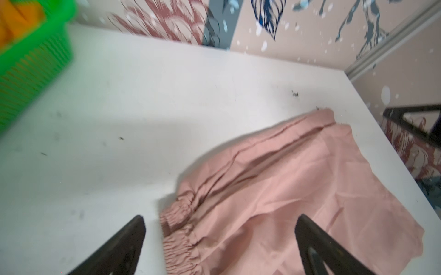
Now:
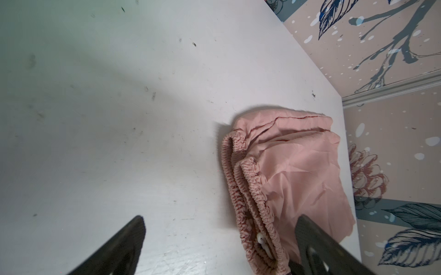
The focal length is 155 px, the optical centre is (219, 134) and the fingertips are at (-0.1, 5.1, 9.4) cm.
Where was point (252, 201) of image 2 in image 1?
out of view
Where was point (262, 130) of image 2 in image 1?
[214, 180]
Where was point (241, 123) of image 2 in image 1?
[185, 186]
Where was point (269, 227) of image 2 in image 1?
out of view
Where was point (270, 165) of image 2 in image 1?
[225, 221]
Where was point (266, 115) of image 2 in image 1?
[216, 160]
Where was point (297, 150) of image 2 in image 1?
[269, 183]
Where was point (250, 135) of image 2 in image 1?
[198, 194]
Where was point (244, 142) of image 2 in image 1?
[190, 207]
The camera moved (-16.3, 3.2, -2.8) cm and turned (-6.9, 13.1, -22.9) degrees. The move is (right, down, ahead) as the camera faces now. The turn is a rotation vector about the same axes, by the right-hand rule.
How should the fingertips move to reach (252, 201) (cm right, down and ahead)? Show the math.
Same point in image 1: out of view, so can't triangulate
Estimated depth ≈ 20.2 cm
Right of the camera ≈ 4.3 cm
Down from the camera ≈ 8.3 cm
Offset = (right, down, depth) - fingertips = (4.3, 8.3, 20.2) - (-0.1, 5.1, 9.4) = (4.4, 3.2, 10.8) cm
If I closed now, would that point be between the fingertips? no
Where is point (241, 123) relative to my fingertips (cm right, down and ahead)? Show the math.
Same point in image 1: (185, 186)
Lens distortion: small
Corrected for the turn = (185, 186) rotated by (6.9, -13.1, 22.9) degrees = (132, 145)
Shift in x = 132 - 241 = -109 px
Pixels from centre = 132 - 219 = -87 px
Depth = (focal length × move right - pixels from centre × move ahead) / shift = (155 × (-16.3) - (-87) × (-2.8)) / (-109) = (-2526.5 - 243.6) / (-109) = -2770.1 / (-109) = 25.4 cm
Right of the camera ≈ 3.5 cm
Down from the camera ≈ -1.6 cm
Offset = (right, down, depth) - fingertips = (3.5, -1.6, 25.4) - (-0.1, 5.1, 9.4) = (3.6, -6.7, 16.0) cm
If I closed now, would that point be between the fingertips? no
